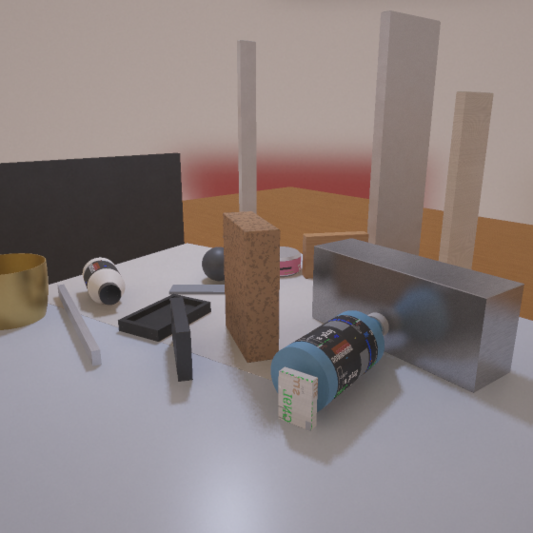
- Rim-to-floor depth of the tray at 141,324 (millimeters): 8
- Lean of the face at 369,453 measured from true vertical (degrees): 90
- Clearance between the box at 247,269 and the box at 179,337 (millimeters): 57
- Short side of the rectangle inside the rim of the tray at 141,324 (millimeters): 53
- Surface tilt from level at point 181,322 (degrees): 0
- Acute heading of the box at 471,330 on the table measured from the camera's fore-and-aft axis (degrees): 37
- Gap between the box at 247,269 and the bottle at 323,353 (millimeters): 45
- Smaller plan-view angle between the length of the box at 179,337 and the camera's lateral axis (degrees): 77
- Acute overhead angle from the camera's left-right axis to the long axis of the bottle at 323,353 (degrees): 52
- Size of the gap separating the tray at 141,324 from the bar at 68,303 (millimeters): 39
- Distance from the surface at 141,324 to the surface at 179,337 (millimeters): 139
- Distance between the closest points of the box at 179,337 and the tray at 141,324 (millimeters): 12
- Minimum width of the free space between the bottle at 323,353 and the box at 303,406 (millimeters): 9
